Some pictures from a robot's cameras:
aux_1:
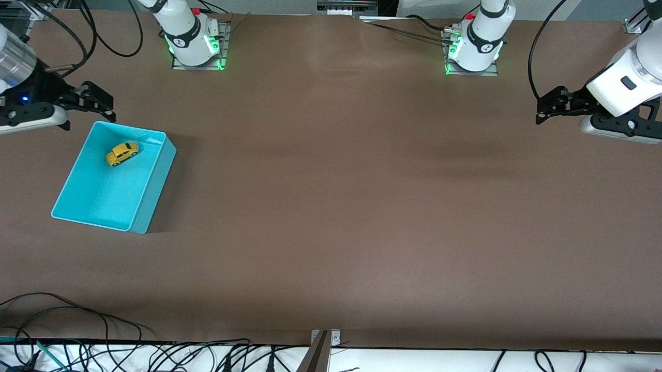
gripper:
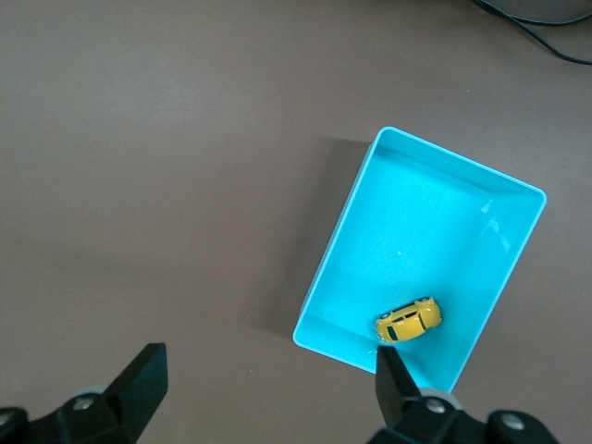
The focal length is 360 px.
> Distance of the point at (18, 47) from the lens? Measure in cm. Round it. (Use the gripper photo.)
55 cm
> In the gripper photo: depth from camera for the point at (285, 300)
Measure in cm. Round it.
60 cm
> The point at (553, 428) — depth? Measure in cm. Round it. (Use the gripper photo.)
62 cm
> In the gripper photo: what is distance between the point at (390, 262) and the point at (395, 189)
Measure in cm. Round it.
12 cm
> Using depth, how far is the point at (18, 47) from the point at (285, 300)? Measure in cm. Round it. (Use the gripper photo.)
58 cm
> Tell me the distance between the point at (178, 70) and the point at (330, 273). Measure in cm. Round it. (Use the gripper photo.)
40 cm
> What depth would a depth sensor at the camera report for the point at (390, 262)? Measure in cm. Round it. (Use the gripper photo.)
58 cm
